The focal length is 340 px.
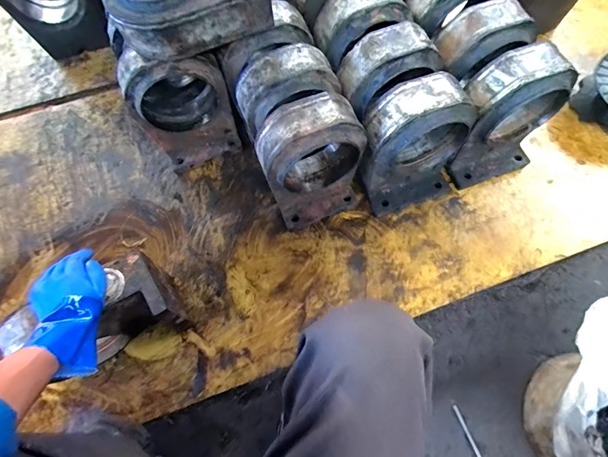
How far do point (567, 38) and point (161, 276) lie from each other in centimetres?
140.1

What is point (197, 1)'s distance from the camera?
2.021 ft

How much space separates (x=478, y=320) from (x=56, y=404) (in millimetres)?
984

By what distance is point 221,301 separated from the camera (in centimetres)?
83.6

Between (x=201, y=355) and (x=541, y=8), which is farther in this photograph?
(x=541, y=8)

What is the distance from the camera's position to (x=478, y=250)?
2.808ft

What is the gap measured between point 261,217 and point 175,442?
54.1 centimetres

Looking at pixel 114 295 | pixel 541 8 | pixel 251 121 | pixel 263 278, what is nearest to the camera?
pixel 114 295

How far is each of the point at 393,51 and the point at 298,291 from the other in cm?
56.2

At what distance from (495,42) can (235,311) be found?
2.702 feet

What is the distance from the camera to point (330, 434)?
330mm

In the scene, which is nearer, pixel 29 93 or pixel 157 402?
pixel 157 402

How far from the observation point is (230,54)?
2.455 ft

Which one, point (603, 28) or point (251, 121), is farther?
point (603, 28)

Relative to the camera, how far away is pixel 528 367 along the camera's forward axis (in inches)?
29.73

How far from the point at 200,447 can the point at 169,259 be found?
1.415 feet

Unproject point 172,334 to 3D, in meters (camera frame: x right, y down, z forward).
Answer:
(-0.314, 0.253, 0.816)

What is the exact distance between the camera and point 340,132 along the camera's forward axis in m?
0.65

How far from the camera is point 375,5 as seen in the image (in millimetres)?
745

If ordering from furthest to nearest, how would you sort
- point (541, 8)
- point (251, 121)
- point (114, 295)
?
point (541, 8), point (251, 121), point (114, 295)

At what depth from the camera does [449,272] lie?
836 millimetres

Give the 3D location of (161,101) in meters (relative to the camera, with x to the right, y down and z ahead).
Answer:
(-0.378, -0.336, 0.911)

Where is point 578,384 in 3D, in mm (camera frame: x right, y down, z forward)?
(478, 271, 598)
